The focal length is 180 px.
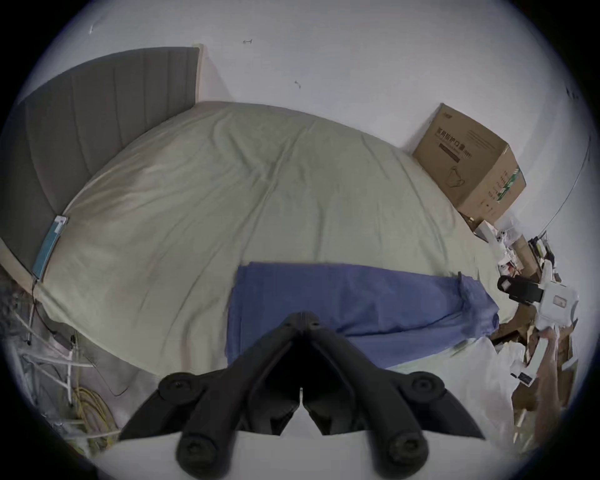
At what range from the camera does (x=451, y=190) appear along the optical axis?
739mm

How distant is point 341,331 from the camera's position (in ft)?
0.707

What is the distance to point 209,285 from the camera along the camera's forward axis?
0.669 ft

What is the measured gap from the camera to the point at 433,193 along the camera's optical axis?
26.32 inches

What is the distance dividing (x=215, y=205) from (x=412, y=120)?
1.299m

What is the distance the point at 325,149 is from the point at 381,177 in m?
0.218

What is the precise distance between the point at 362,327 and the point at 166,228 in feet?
1.098

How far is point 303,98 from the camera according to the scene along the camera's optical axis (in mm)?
811

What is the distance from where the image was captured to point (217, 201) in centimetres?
29.1

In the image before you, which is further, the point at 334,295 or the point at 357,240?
the point at 357,240

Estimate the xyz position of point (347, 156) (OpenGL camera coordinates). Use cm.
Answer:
(16.6, 29.7, -56.9)

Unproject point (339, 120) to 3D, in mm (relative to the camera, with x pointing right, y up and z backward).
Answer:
(240, 740, -911)

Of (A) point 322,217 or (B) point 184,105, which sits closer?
(A) point 322,217

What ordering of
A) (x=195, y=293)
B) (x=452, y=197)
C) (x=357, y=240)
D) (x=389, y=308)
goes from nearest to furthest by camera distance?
(x=195, y=293) < (x=389, y=308) < (x=357, y=240) < (x=452, y=197)

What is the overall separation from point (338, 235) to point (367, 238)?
0.214ft

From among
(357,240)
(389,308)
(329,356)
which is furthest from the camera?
(357,240)

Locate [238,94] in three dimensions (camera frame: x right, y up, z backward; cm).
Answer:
(-35.7, 84.7, -75.9)

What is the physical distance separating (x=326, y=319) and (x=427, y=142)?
4.402 feet

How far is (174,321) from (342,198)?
1.277ft

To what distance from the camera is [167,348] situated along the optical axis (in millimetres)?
141

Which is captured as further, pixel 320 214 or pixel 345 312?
pixel 320 214

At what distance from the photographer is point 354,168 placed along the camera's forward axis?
0.524 m

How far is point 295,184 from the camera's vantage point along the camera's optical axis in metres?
0.379
